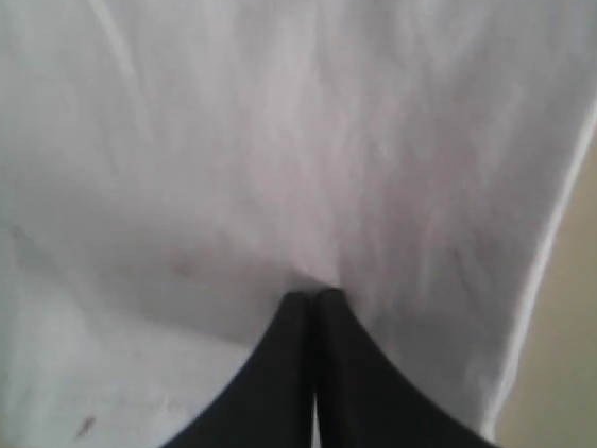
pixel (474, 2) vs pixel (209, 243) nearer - Pixel (474, 2)
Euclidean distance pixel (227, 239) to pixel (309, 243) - 18 mm
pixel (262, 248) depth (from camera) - 115 mm
